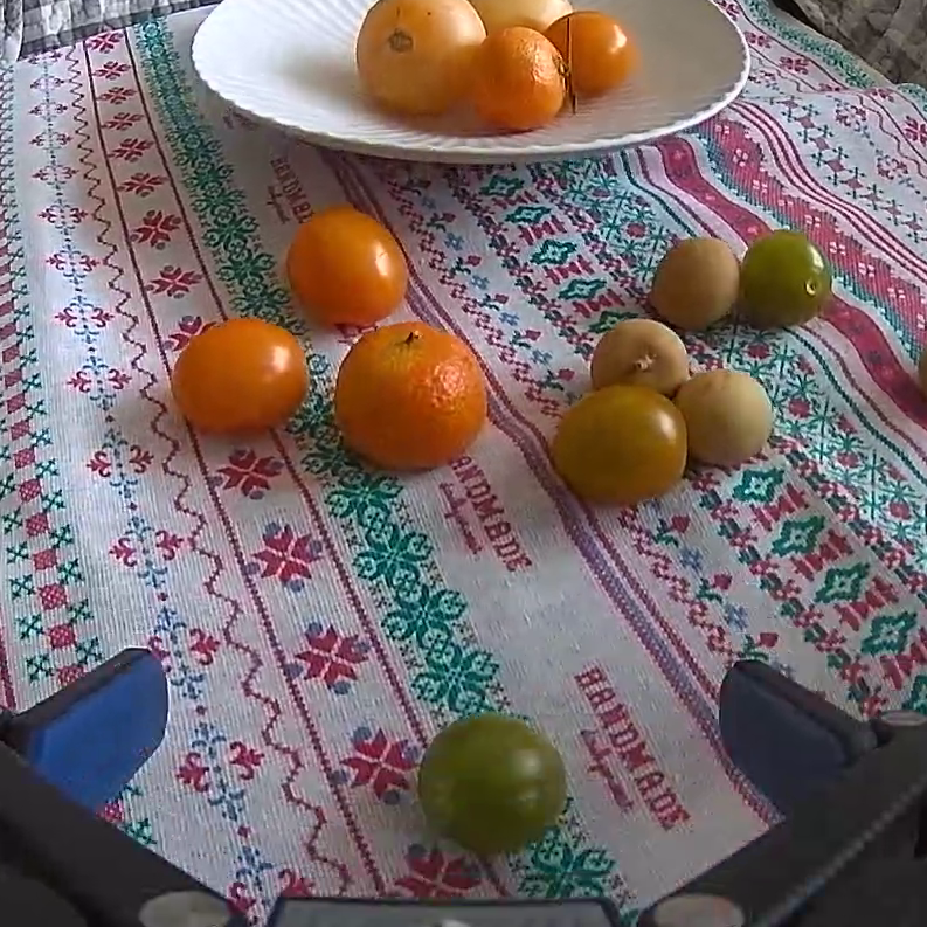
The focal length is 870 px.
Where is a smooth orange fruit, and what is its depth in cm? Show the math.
Location: (408, 387)
Endpoints: (334, 396), (485, 396)
Apparent size = 485 - 334 = 151 px
True size ≈ 3.6 cm
Distance = focal length · true size / apparent size = 870 · 3.6 / 151 = 20.7 cm
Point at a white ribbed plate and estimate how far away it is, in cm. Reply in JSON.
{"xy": [271, 49], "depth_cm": 31.6}
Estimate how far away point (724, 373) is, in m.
0.214
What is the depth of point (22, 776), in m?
0.079
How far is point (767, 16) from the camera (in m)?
0.405
